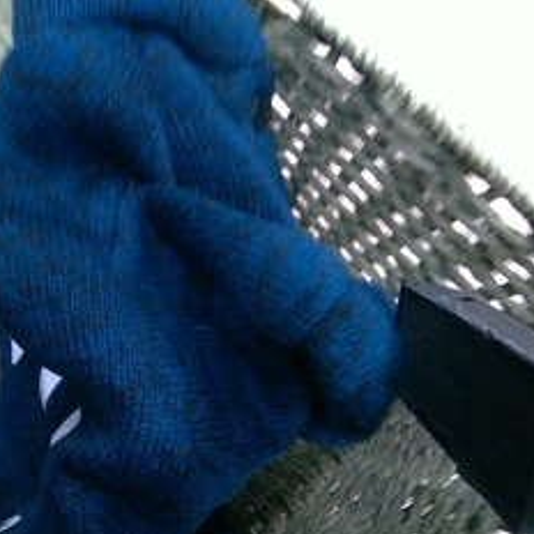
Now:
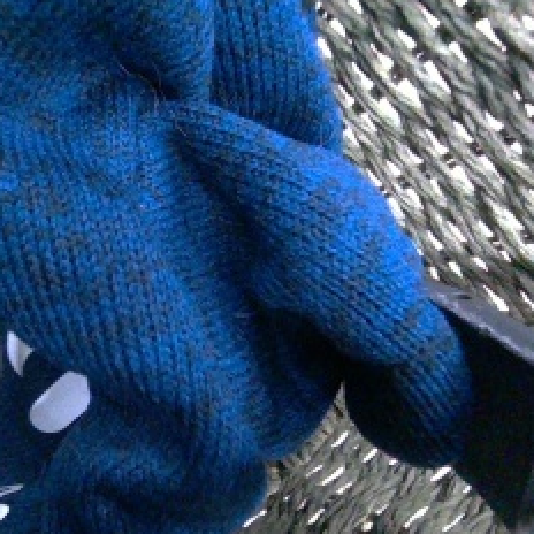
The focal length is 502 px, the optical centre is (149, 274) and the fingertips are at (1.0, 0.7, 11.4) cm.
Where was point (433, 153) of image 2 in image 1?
[383, 236]
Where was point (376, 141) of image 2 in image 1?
[341, 227]
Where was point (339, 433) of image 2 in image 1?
[336, 479]
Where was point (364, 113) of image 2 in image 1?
[328, 206]
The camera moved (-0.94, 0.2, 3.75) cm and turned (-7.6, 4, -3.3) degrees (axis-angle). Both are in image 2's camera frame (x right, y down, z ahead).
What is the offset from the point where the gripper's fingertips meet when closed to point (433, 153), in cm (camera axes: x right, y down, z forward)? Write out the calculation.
In image 1: (383, 236)
Lens distortion: small
Without the rotation = (383, 236) rotated by (7.6, -4, 3.3) degrees = (349, 183)
Shift in x = 349 − 433 = -84 px
Pixels from centre = 349 − 149 = 200 px
Depth = (focal length × move right − pixels from centre × move ahead) / shift = (502 × (-0.94) − 200 × 3.75) / (-84) = (-471.88 − 750) / (-84) = -1221.88 / (-84) = 14.5 cm
Right of the camera = (x − centre x) × depth / focal length = (433 − 149) × 14.5 / 502 = 8.2 cm
Down from the camera = (y − centre y) × depth / focal length = (153 − 274) × 14.5 / 502 = -3.5 cm
Offset = (right, down, depth) − fingertips = (8.2, -3.5, 14.5) − (1.0, 0.7, 11.4) = (7.2, -4.2, 3.1) cm
Between the fingers? no
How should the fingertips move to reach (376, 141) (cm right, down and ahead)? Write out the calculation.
In image 1: (341, 227)
Lens distortion: small
Without the rotation = (341, 227) rotated by (7.6, -4, 3.3) degrees = (309, 171)
Shift in x = 309 − 376 = -67 px
Pixels from centre = 309 − 149 = 160 px
Depth = (focal length × move right − pixels from centre × move ahead) / shift = (502 × (-0.94) − 160 × 3.75) / (-67) = (-471.88 − 600) / (-67) = -1071.88 / (-67) = 16.0 cm
Right of the camera = (x − centre x) × depth / focal length = (376 − 149) × 16.0 / 502 = 7.2 cm
Down from the camera = (y − centre y) × depth / focal length = (141 − 274) × 16.0 / 502 = -4.2 cm
Offset = (right, down, depth) − fingertips = (7.2, -4.2, 16.0) − (1.0, 0.7, 11.4) = (6.2, -4.9, 4.6) cm
Between the fingers? no
